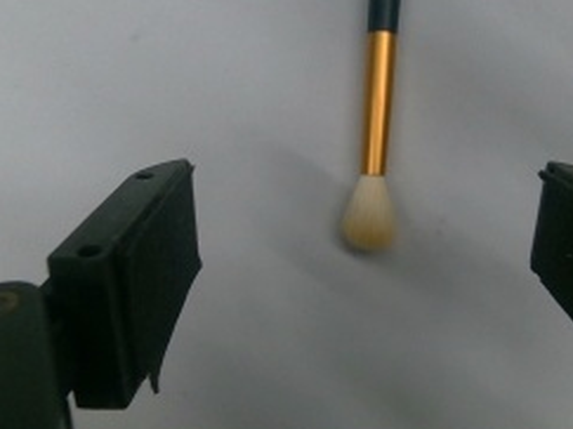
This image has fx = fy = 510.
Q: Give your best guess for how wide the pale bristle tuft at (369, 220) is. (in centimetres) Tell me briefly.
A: The real width of the pale bristle tuft at (369, 220) is roughly 1 centimetre.
